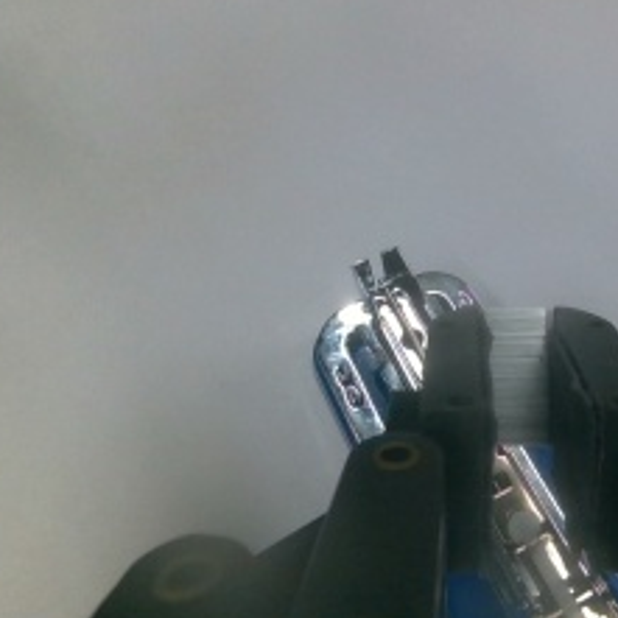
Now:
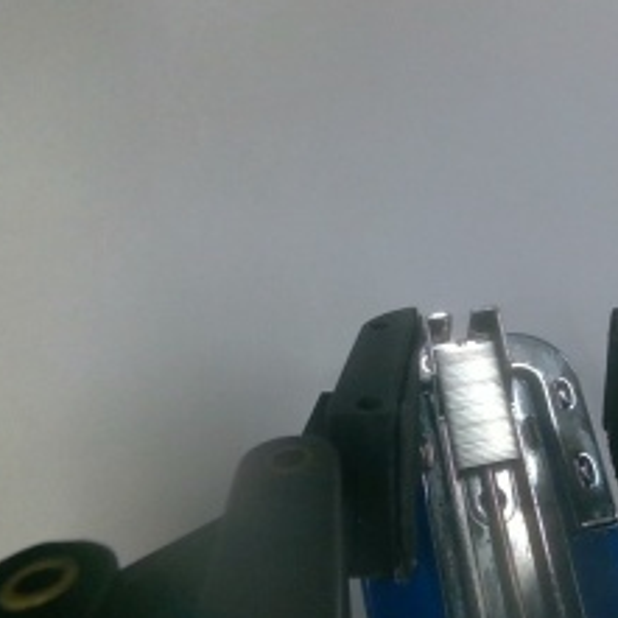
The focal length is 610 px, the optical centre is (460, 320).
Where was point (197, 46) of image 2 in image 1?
[123, 149]
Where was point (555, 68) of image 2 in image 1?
[403, 94]
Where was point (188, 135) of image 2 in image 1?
[138, 215]
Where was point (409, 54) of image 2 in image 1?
[291, 113]
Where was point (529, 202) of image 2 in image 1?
[411, 191]
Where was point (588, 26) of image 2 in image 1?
[419, 58]
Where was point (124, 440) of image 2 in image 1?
[160, 436]
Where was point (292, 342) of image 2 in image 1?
[265, 334]
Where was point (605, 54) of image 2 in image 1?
[437, 75]
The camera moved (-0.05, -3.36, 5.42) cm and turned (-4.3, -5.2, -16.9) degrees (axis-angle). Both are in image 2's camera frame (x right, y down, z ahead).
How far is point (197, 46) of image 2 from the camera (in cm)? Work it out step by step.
Match in image 1: (123, 149)
Lens distortion: small
With the camera's turn undone = (123, 149) rotated by (4.3, 5.2, 16.9) degrees = (252, 25)
Disparity in x = 252 - 197 = 55 px
Pixels from centre = 252 - 460 = -208 px
Depth = (focal length × move right - pixels from centre × move ahead) / disparity = (610 × (-0.05) - (-208) × 5.42) / 55 = (-30.5 - (-1127.36)) / 55 = 1096.86 / 55 = 19.9 cm
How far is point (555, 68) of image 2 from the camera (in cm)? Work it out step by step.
Match in image 1: (403, 94)
Lens distortion: small
With the camera's turn undone = (403, 94) rotated by (4.3, 5.2, 16.9) degrees = (534, 42)
Disparity in y = 42 - 68 = -26 px
Pixels from centre = 42 - 320 = -278 px
Depth = (focal length × move down - pixels from centre × move ahead) / disparity = (610 × (-3.36) - (-278) × 5.42) / (-26) = (-2049.6 - (-1506.76)) / (-26) = -542.84 / (-26) = 20.9 cm
